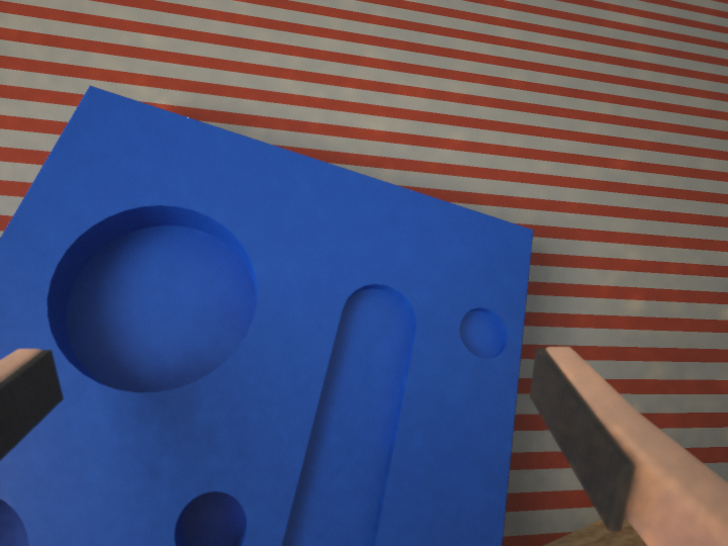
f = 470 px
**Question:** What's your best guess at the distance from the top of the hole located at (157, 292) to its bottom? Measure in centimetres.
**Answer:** roughly 1.4 centimeters

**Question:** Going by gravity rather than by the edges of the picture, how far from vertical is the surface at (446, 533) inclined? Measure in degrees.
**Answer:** roughly 90°

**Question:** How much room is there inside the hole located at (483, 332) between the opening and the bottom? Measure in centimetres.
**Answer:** roughly 0.3 centimeters

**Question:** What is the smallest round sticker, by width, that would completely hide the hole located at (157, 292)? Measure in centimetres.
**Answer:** roughly 5.4 centimeters

